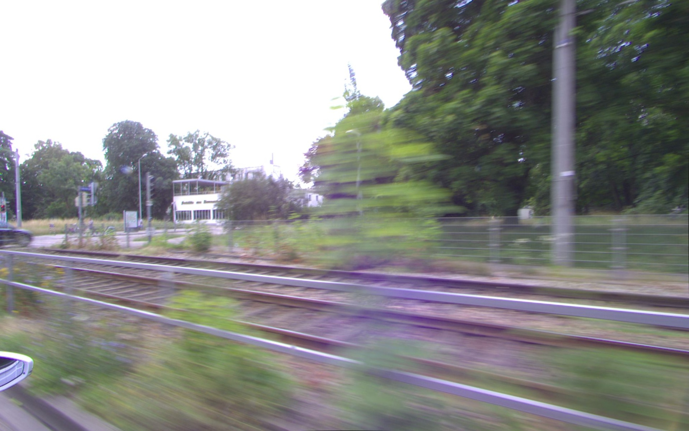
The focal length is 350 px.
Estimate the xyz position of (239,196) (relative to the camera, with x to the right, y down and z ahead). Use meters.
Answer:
(-6.61, -1.55, 22.00)

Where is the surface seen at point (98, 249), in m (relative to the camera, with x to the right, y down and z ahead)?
(-12.76, 1.35, 18.23)

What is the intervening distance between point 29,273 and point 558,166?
40.3 ft

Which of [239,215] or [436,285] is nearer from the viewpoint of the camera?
[436,285]

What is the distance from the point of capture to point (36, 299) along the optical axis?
230 inches

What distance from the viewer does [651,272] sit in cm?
749

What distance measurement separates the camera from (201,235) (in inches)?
600

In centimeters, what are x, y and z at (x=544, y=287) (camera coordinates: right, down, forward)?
(425, 133, 749)

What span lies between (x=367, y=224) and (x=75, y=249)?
74.4ft

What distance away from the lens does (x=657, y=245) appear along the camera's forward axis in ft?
34.4

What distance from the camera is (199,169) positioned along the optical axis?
6890cm

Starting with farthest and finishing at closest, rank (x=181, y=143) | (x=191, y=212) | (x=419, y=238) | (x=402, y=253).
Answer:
(x=181, y=143), (x=191, y=212), (x=402, y=253), (x=419, y=238)

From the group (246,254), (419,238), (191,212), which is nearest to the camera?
(419,238)

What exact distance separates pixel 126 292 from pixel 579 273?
1091cm

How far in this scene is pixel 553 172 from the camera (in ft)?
35.2

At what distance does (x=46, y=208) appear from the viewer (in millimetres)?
72694

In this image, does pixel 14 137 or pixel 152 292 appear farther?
pixel 14 137

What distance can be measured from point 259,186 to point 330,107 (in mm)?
20123

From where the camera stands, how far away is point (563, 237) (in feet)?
27.6

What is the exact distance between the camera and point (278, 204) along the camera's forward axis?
2429cm

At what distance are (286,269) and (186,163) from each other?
6738cm

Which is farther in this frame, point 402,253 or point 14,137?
point 14,137

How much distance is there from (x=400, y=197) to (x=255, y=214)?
76.6ft
